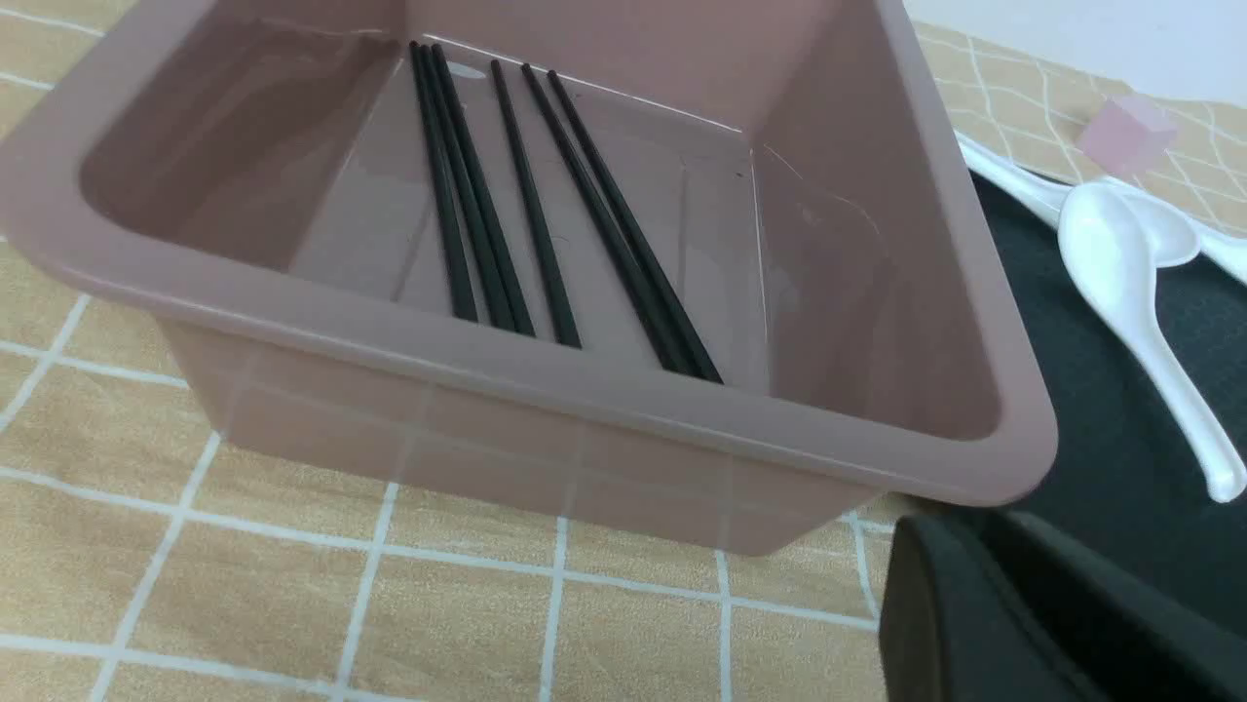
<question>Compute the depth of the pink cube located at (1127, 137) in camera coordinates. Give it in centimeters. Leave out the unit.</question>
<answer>52.1</answer>
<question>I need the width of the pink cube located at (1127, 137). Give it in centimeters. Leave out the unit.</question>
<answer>4.2</answer>
